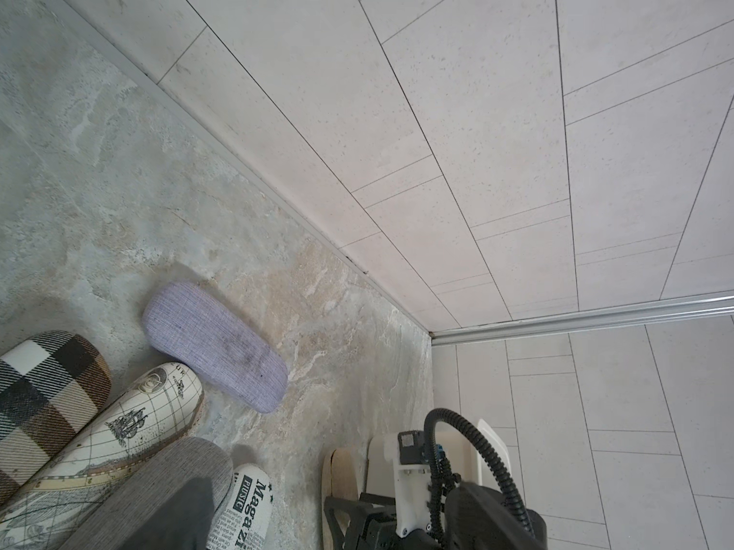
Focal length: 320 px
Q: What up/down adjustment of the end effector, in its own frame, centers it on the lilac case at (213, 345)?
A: Down by 6.9 cm.
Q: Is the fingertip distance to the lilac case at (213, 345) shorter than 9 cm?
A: No.
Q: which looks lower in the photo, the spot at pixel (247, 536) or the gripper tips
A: The spot at pixel (247, 536).
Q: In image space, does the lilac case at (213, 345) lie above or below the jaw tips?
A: Above.
